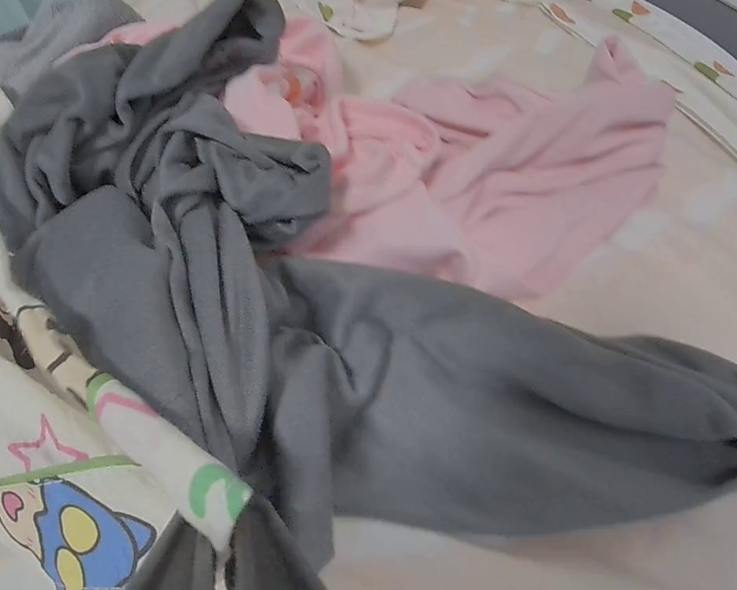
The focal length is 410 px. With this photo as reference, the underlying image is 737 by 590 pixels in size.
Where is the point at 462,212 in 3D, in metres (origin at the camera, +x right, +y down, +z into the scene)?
(0.039, -0.033, 0.172)

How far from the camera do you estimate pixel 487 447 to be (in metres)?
0.12

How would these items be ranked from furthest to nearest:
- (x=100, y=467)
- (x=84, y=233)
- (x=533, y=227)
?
1. (x=533, y=227)
2. (x=84, y=233)
3. (x=100, y=467)

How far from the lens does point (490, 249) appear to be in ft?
0.53

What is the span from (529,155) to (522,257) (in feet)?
0.16

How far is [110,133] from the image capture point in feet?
0.43

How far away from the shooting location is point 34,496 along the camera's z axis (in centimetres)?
7.9

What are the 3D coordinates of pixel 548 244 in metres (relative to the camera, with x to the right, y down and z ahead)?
(0.069, -0.018, 0.160)

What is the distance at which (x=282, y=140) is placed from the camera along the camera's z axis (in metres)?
0.13

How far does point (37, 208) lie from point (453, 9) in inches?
13.77

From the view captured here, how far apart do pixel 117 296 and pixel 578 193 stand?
0.582 feet

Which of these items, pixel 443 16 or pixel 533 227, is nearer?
pixel 533 227

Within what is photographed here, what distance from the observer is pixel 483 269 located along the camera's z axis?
153 mm

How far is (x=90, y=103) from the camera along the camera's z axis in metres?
0.13

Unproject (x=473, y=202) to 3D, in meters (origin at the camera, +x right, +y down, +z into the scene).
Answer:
(0.044, -0.037, 0.172)

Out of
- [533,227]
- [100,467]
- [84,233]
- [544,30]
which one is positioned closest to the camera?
[100,467]

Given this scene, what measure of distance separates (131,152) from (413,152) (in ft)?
0.37

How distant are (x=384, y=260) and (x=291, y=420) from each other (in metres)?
0.07

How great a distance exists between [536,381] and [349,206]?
87 millimetres

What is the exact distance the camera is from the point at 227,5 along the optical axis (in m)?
0.14

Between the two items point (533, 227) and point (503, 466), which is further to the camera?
point (533, 227)

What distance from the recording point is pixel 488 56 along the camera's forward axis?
0.26 metres

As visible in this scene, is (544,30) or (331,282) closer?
(331,282)
